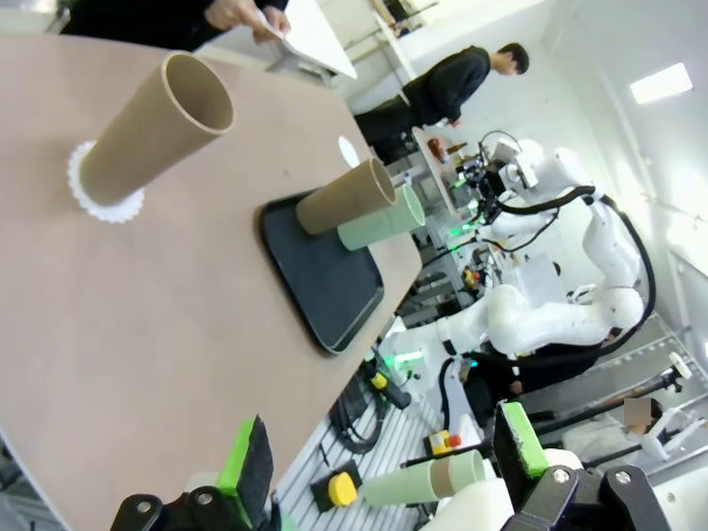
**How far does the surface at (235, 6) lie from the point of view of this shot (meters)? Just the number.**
0.576

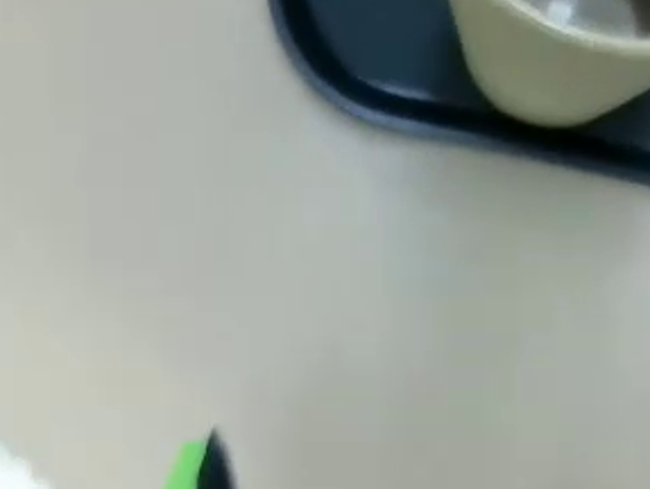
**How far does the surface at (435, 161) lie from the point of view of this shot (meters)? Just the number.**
0.289

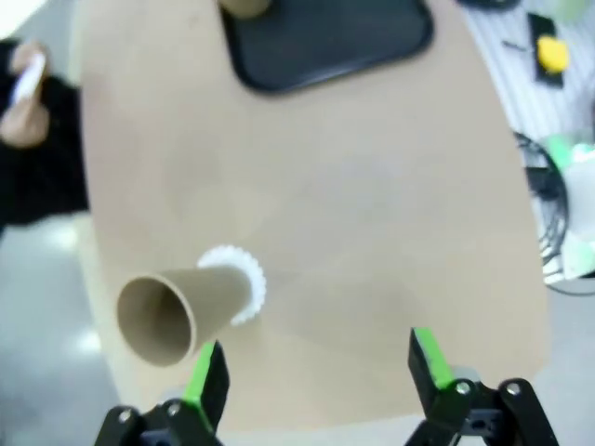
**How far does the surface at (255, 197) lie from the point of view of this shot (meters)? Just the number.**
0.402

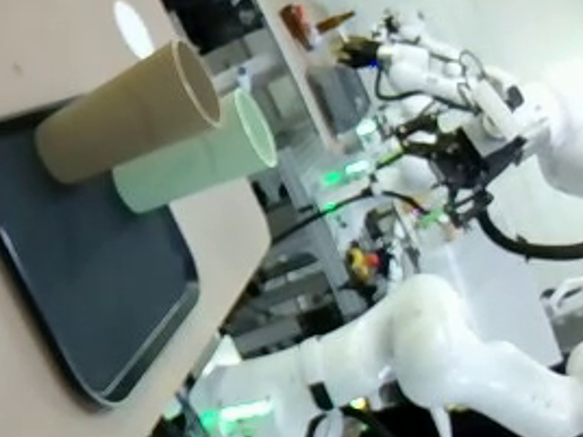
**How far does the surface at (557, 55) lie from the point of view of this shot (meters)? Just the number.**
5.400

